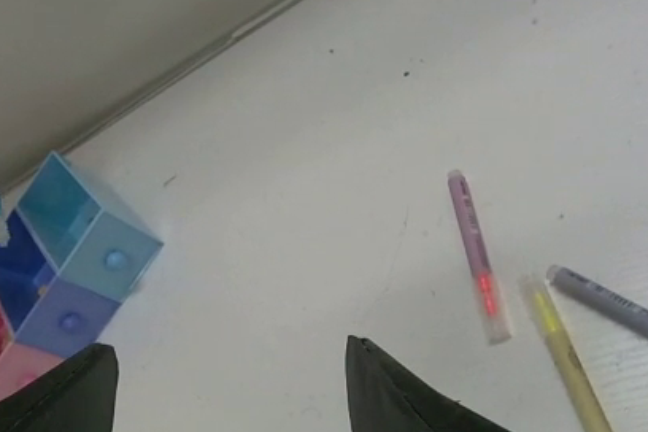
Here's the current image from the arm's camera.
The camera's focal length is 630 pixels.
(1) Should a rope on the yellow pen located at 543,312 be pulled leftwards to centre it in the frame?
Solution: yes
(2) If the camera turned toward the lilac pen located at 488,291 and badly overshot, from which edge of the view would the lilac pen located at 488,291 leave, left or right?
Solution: left
